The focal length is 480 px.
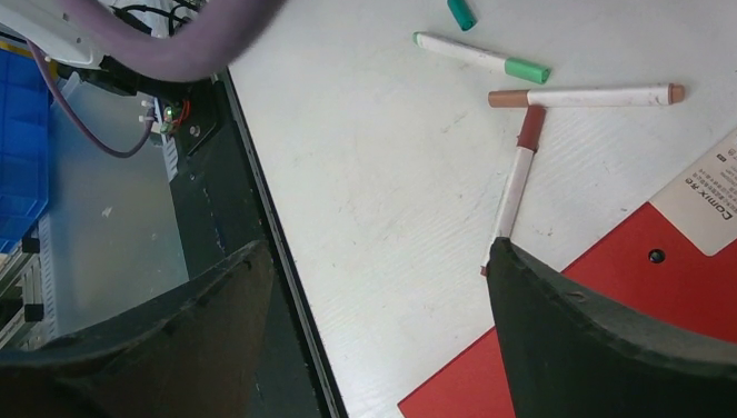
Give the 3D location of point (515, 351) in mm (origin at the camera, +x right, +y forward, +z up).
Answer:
(37, 119, -36)

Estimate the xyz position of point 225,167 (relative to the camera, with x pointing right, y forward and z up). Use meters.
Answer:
(-0.159, 0.538, 0.047)

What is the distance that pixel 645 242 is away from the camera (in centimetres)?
26.2

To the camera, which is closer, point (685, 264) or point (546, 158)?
point (685, 264)

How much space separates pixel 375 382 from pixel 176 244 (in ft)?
1.048

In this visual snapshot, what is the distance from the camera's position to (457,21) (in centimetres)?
37.5

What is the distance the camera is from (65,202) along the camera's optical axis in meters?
0.786

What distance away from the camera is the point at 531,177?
1.072ft

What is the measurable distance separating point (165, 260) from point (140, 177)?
0.138 meters

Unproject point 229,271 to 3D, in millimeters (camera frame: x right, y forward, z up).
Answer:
(-33, 114, -15)

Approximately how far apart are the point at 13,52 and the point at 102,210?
1.469 ft

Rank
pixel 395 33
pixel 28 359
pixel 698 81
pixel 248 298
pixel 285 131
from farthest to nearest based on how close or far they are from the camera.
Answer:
pixel 285 131, pixel 395 33, pixel 698 81, pixel 248 298, pixel 28 359

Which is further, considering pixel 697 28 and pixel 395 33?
pixel 395 33

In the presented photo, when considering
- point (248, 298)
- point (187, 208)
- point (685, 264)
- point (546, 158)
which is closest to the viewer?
point (248, 298)

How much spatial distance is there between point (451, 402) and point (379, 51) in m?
0.294

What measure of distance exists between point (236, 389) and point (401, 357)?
0.270 meters

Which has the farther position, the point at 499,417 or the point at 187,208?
the point at 187,208

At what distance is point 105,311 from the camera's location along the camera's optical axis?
65.6cm

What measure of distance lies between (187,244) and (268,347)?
0.579ft

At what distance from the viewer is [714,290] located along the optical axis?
0.791 ft

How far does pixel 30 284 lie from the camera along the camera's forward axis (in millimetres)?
821

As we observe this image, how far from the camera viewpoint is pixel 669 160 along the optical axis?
27.7 cm

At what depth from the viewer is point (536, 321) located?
0.334 feet
